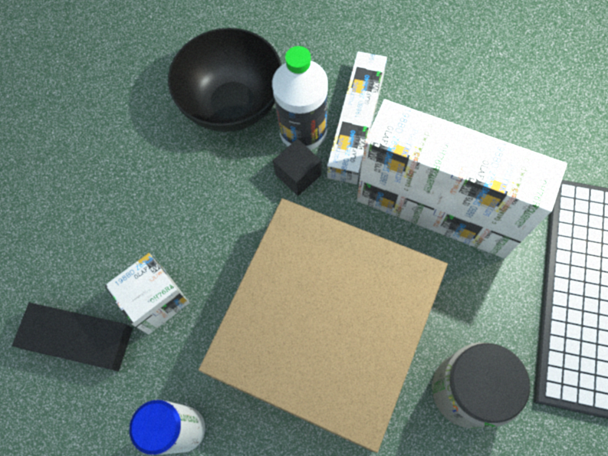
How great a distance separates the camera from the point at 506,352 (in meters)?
0.623

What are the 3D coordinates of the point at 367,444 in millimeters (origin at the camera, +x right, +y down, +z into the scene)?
(69, 233, 624)

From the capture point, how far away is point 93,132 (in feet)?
2.814

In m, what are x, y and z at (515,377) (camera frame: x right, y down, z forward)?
(0.224, 0.158, 0.614)

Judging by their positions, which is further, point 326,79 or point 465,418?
point 326,79

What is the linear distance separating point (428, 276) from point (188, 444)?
334 mm

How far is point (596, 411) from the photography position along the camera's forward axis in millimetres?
687

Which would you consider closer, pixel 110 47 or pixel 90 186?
pixel 90 186

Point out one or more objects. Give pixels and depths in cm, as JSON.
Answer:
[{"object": "bottle", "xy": [300, 99], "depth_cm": 71.7}, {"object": "box", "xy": [455, 179], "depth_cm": 63.5}]

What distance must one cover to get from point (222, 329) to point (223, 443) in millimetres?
146

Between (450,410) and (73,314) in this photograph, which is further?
(73,314)

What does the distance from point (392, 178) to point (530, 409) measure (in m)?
0.327

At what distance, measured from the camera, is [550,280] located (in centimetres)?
74.3

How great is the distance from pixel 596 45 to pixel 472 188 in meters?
0.424

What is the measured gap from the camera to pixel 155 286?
2.286 feet

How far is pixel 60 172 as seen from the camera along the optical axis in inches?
32.95

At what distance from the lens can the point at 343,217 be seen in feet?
2.618

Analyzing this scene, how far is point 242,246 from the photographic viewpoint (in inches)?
31.04
